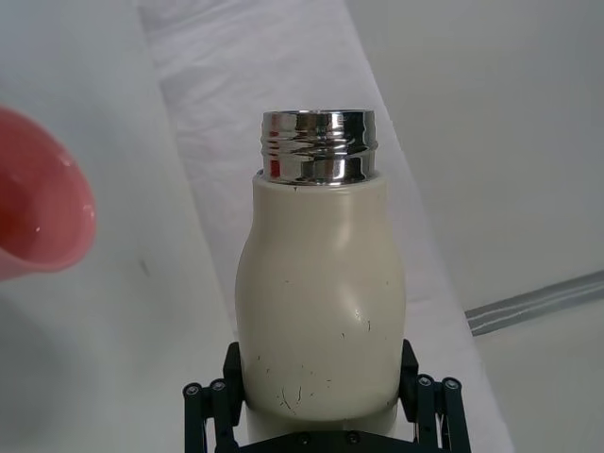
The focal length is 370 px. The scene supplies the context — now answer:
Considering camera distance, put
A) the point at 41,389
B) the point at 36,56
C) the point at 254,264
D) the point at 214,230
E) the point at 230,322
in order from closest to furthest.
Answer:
the point at 254,264, the point at 41,389, the point at 36,56, the point at 230,322, the point at 214,230

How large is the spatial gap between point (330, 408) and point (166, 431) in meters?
0.230

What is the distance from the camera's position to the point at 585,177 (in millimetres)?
752

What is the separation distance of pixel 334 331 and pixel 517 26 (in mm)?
902

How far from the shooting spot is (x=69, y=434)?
217mm

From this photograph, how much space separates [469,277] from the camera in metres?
0.755

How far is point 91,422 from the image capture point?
0.234m

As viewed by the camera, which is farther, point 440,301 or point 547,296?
point 547,296

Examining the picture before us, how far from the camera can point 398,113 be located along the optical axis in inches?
31.59

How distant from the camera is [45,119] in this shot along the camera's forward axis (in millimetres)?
288

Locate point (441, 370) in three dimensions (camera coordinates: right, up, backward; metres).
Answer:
(0.190, -0.193, -0.517)

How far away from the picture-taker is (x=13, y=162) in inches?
6.28

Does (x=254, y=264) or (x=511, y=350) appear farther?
(x=511, y=350)

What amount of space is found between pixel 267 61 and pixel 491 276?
591 millimetres

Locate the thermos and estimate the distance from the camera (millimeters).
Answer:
(320, 304), 121 millimeters

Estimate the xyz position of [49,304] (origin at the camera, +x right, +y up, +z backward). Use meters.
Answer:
(-0.163, -0.046, -0.235)

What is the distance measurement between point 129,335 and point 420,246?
0.393 m

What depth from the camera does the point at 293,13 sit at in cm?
58.9
